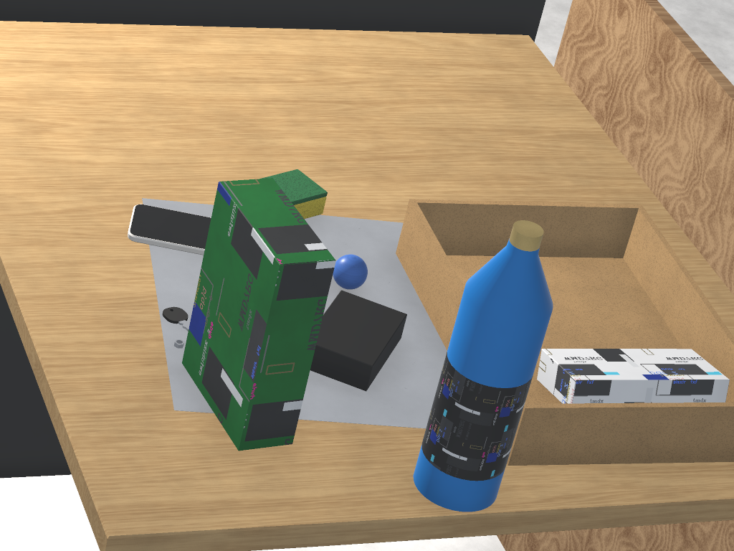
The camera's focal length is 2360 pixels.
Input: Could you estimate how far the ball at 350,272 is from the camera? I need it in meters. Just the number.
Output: 2.66
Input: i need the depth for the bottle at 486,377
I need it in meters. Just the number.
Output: 2.29
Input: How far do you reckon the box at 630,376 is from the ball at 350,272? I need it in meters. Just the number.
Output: 0.34
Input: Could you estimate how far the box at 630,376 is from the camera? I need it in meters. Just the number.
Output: 2.54
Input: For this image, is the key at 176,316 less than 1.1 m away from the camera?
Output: No.
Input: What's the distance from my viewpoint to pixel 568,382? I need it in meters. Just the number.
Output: 2.52
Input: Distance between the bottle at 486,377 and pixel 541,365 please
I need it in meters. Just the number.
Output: 0.31
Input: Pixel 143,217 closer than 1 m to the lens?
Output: No.
